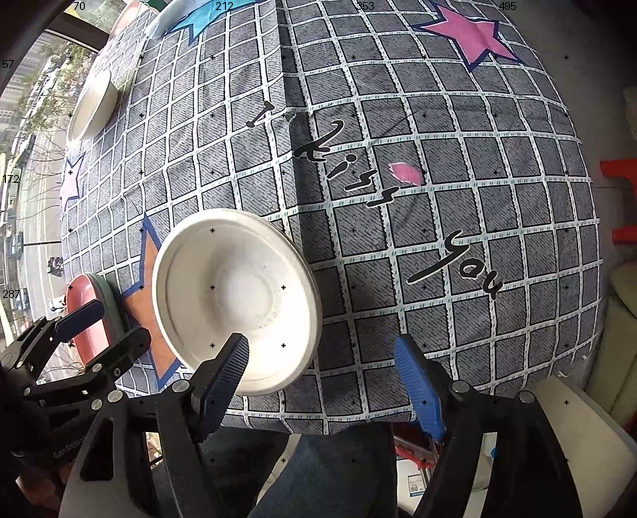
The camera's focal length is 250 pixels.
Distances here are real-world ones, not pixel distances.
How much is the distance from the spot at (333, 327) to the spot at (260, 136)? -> 0.179 m
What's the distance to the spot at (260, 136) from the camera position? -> 0.192 m
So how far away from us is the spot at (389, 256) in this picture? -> 0.187 m
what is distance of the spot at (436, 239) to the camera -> 0.181 m
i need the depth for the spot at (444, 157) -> 0.172 m
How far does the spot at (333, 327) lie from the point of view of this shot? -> 0.198 m
